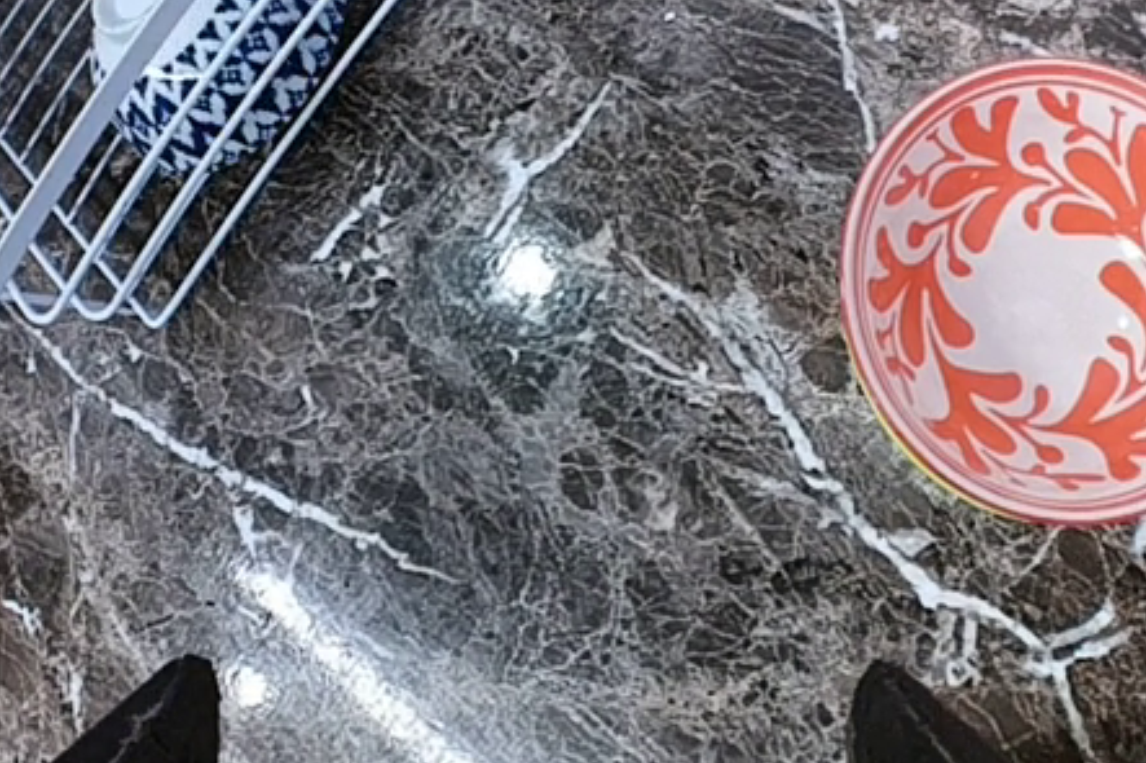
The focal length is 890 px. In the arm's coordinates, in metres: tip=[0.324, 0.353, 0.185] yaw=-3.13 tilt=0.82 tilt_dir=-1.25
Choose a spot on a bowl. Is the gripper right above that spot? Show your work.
Bowl: at (1064, 280)
Where the gripper would land: (721, 612)
Error right in the image ≈ 0.108 m
Error up in the image ≈ 0.085 m
Image right, in the arm's axes = (cos(yaw), sin(yaw)) = (cos(-3.13), sin(-3.13)) = (-1.000, -0.012)
Image up, in the arm's axes = (-sin(yaw), cos(yaw)) = (0.012, -1.000)
Move = error right × image right + error up × image up = 0.108 × (-1.000, -0.012) + 0.085 × (0.012, -1.000) = (-0.107, -0.086) m
Goal = tip + move = (0.324, 0.353) + (-0.107, -0.086) = (0.217, 0.267) m
Length of the move = √((-0.107)² + (-0.086)²) = 0.137 m
Lined up (within 0.02 m)? 0.137 ≥ 0.02, so no
